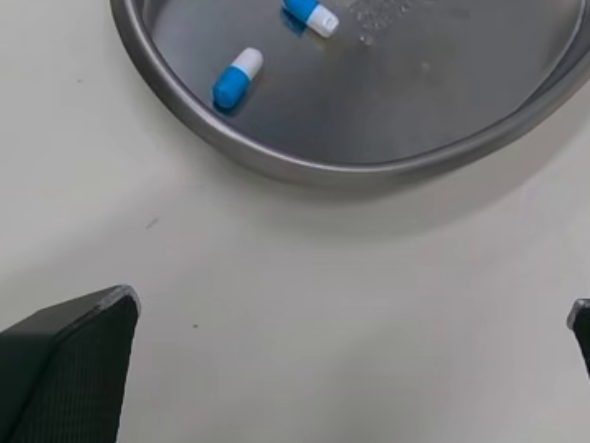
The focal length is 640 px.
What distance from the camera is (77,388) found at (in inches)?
2.91

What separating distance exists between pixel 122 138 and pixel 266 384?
0.080 metres

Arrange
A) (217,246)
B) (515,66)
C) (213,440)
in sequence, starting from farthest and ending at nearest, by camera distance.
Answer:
1. (515,66)
2. (217,246)
3. (213,440)

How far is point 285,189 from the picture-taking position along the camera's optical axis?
18.5 centimetres

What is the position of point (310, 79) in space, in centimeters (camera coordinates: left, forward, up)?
(-0.4, 19.8, 4.3)

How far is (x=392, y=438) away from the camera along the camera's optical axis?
0.532 ft

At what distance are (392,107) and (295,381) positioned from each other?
3.52 inches

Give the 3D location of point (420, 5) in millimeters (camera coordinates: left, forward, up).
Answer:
(-41, 215, 71)

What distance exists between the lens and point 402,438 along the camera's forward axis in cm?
16.2

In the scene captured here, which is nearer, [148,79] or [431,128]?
[148,79]

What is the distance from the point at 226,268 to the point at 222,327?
0.054 feet

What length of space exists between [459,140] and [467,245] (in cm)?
3.1

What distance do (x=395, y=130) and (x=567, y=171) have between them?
6.0 cm

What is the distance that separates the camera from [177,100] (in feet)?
0.539

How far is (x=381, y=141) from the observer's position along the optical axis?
0.630ft

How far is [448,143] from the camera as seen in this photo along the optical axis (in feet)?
0.635

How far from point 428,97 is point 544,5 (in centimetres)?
5.9

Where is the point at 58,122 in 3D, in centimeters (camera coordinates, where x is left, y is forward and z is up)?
(6.6, 18.0, 2.7)

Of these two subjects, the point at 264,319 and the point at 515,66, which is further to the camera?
the point at 515,66

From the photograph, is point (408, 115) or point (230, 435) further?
point (408, 115)

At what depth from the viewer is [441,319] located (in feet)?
0.584

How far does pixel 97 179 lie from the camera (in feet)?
0.582

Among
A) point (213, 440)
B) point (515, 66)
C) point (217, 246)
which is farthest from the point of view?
point (515, 66)
